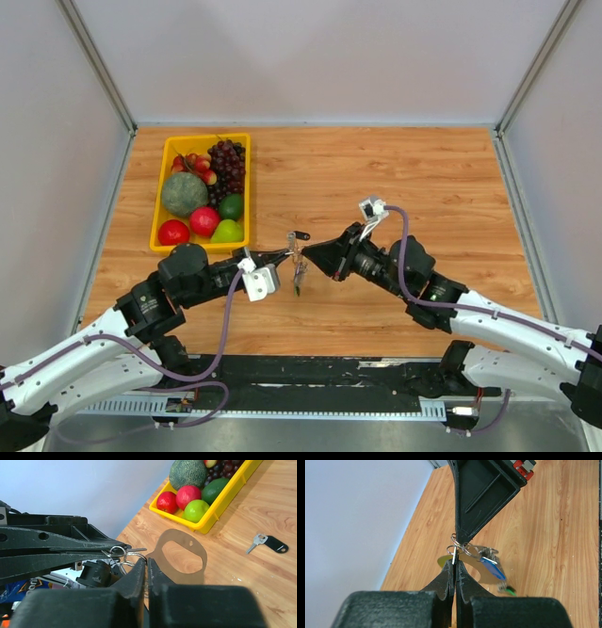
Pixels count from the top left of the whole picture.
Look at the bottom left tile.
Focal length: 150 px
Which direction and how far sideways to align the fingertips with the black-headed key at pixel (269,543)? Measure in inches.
10.1 in to the right

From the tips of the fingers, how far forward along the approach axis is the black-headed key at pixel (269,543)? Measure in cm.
~11.4 cm

